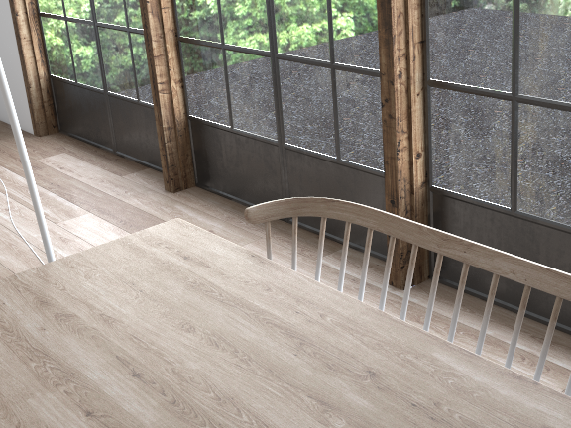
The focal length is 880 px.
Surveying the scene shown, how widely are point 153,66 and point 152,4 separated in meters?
0.33

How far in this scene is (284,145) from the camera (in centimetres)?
416

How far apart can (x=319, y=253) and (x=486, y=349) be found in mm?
1034

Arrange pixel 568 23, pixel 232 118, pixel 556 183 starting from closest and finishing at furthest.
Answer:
pixel 568 23, pixel 556 183, pixel 232 118

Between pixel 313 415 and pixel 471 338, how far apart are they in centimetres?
175

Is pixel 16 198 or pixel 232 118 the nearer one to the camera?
pixel 232 118

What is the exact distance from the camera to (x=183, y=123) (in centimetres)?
480

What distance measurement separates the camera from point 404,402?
60.8 inches

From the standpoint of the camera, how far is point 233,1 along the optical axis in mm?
4148

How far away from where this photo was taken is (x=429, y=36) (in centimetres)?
324

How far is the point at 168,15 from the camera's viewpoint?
4.57 meters

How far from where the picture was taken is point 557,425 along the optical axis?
145cm

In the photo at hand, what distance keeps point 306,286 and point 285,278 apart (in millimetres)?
68

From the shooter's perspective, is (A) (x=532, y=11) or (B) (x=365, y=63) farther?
(B) (x=365, y=63)

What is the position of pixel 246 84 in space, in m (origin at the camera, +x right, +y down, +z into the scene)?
(-0.19, -0.63, 4.27)

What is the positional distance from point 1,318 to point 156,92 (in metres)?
2.85

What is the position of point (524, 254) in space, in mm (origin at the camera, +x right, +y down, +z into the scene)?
(876, 146, 3187)

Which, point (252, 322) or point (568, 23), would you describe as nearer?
point (252, 322)

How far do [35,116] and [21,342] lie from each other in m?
4.54

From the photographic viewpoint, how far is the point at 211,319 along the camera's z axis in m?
1.89

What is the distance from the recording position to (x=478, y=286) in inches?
135

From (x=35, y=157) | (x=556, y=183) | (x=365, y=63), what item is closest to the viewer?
(x=556, y=183)

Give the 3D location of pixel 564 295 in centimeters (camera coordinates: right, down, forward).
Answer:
(58, 17, 181)
